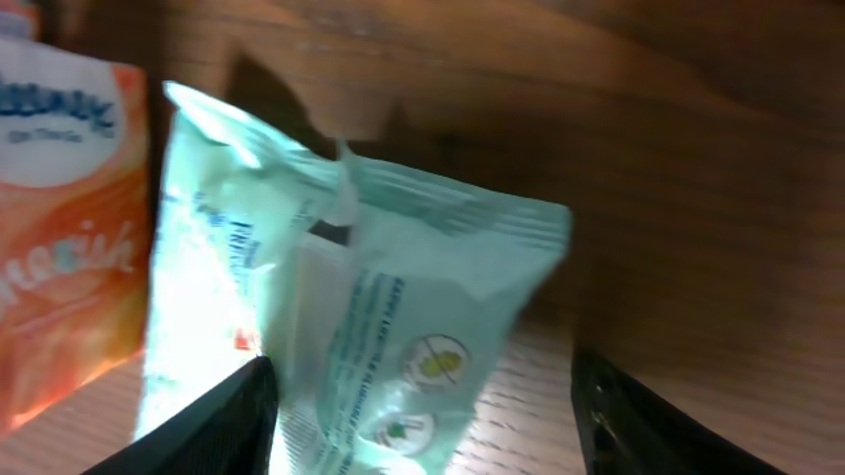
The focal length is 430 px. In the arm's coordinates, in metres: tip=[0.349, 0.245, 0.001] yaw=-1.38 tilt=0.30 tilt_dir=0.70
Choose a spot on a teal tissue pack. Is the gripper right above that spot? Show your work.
Teal tissue pack: at (395, 290)
Where the gripper would land: (417, 392)
Gap right in the picture ≈ -0.003 m
Gap up in the picture ≈ 0.028 m
Picture right, in the arm's axes = (cos(yaw), sin(yaw)) = (cos(-1.38), sin(-1.38)) = (0.190, -0.982)
Picture up, in the arm's axes = (-sin(yaw), cos(yaw)) = (0.982, 0.190)
Move = gap right × picture right + gap up × picture up = -0.003 × (0.190, -0.982) + 0.028 × (0.982, 0.190) = (0.027, 0.008) m
Target = tip + move = (0.349, 0.245) + (0.027, 0.008) = (0.376, 0.253) m
Length of the move = √(0.027² + 0.008²) = 0.028 m
Lined up (within 0.02 m)? 0.028 ≥ 0.02, so no
